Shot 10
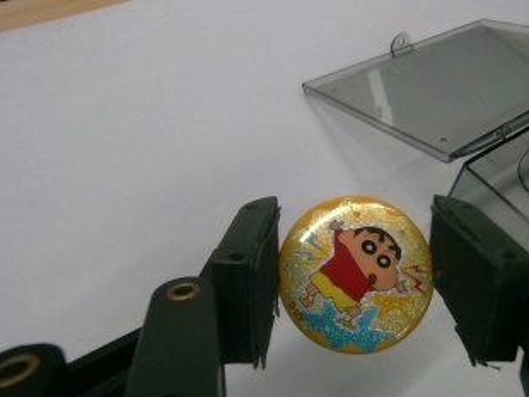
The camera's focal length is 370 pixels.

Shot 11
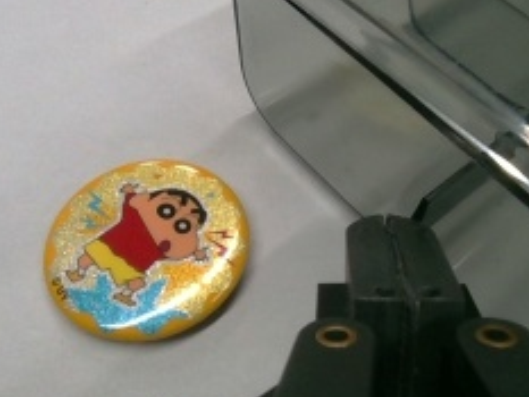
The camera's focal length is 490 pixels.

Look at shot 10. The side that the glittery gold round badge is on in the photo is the right.
